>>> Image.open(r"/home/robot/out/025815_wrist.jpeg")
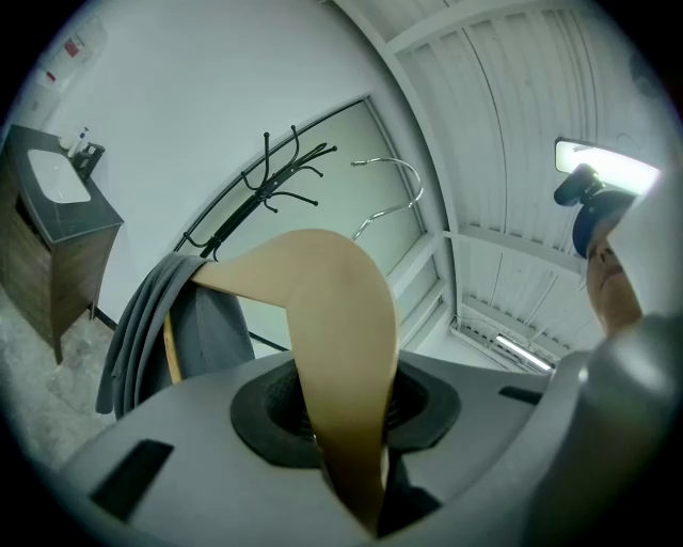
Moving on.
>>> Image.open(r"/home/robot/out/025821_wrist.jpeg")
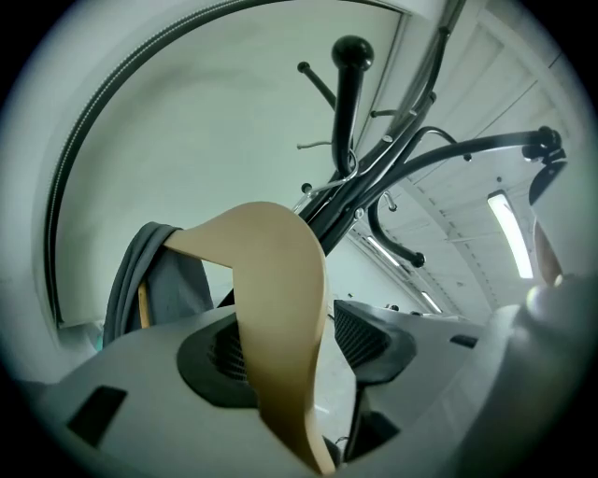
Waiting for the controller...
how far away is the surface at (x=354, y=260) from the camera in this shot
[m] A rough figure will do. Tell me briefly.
3.9 m.
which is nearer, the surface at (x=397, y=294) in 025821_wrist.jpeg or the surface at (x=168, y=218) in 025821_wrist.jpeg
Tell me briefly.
The surface at (x=168, y=218) in 025821_wrist.jpeg, by the look of it.
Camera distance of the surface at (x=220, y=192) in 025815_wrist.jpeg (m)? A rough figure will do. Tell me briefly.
0.7 m or so.
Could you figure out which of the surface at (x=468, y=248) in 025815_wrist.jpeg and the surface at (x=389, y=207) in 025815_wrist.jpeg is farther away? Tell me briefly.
My answer is the surface at (x=468, y=248) in 025815_wrist.jpeg.
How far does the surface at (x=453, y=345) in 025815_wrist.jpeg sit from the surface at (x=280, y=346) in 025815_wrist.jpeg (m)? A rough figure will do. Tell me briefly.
It's about 3.7 m.
